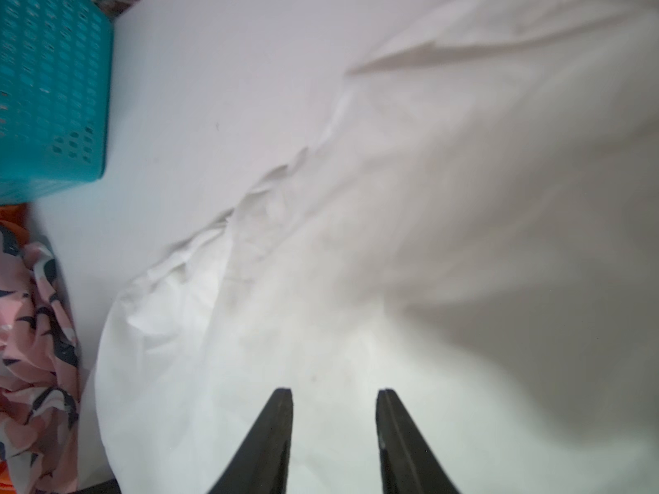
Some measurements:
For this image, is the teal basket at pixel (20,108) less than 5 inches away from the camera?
no
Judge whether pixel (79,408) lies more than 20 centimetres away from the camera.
yes
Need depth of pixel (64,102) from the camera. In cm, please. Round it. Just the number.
29
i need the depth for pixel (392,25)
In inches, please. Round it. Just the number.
6
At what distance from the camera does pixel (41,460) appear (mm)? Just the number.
284
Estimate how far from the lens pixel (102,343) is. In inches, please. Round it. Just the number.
11
